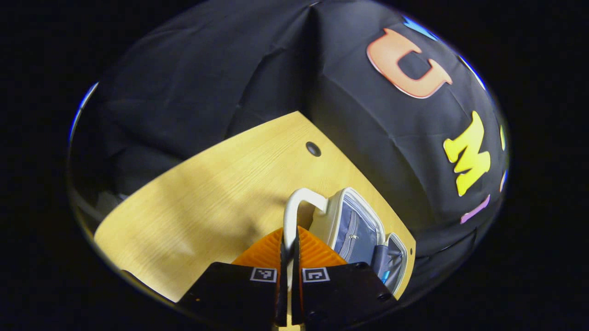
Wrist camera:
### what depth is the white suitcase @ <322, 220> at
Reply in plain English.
That's 18.1 centimeters.

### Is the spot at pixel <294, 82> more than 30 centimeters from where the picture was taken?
yep

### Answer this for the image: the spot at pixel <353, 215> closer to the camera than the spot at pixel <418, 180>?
yep

